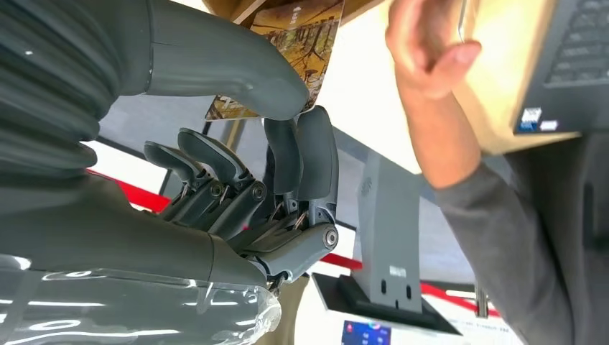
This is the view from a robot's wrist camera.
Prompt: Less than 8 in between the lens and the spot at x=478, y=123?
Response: no

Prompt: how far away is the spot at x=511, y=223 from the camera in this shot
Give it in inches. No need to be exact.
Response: Close to 15 in.

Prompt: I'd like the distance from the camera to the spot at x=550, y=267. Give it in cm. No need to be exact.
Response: Maybe 39 cm.

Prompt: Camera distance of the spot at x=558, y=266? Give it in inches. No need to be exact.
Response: Depth: 16 in.

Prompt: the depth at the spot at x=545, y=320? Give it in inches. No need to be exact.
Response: The camera is 15 in from the spot at x=545, y=320.

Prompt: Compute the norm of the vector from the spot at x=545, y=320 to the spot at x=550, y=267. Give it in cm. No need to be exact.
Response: Just about 7 cm.

